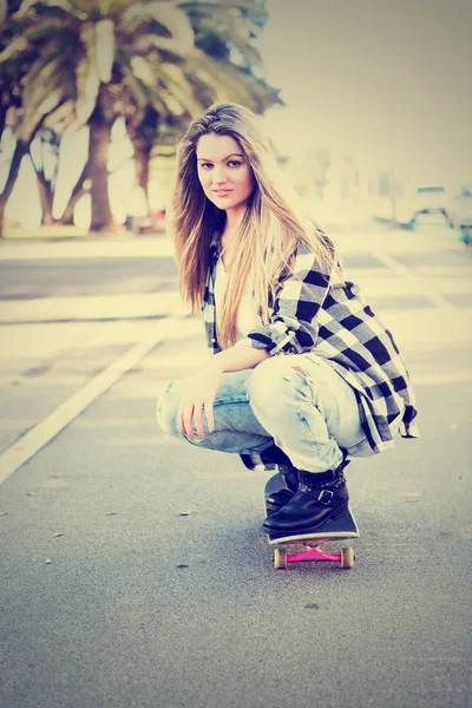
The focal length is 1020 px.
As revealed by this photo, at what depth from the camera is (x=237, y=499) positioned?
4621mm

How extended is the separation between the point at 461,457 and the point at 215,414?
1974 mm

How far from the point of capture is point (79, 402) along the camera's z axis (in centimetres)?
700

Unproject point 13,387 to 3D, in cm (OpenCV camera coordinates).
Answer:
(-168, 25, 772)

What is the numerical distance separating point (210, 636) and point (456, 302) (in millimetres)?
10178

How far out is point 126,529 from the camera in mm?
4211

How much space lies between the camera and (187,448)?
5.67 metres

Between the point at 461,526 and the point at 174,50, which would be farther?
the point at 174,50

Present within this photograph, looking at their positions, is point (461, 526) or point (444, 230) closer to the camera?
point (461, 526)

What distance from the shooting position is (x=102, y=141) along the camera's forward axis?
40.3 meters

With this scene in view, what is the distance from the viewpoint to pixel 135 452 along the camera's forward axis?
562 cm

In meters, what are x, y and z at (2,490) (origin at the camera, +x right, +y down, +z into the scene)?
(-1.11, 0.65, 4.85)

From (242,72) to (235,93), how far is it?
2.85m

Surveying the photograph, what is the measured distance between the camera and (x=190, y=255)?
4062 mm

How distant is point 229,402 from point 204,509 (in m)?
0.83

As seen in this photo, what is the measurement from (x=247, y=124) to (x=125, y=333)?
6.96 metres

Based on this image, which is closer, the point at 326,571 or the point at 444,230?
the point at 326,571

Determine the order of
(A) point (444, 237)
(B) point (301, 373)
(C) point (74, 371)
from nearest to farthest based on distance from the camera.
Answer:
(B) point (301, 373) → (C) point (74, 371) → (A) point (444, 237)

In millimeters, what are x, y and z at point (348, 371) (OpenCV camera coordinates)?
(408, 62, 3688)

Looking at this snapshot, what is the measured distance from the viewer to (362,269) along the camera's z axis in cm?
1905

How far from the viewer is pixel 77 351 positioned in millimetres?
9453

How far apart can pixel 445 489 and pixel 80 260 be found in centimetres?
2050

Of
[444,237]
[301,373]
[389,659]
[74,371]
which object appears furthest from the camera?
[444,237]
